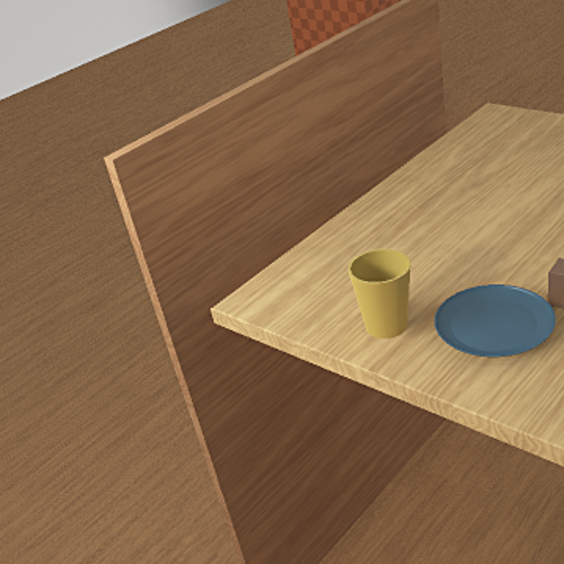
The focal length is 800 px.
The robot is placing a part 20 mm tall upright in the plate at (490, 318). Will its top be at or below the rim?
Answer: No
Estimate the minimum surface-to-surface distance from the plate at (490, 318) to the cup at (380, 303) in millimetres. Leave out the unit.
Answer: 36
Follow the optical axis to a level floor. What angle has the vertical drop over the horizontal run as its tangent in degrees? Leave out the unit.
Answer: 33
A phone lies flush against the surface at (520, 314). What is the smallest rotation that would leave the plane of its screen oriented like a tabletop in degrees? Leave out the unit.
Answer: 1
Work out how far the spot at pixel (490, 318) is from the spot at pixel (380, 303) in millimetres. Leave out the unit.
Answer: 160
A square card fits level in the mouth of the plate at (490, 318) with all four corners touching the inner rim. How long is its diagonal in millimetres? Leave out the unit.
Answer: 156
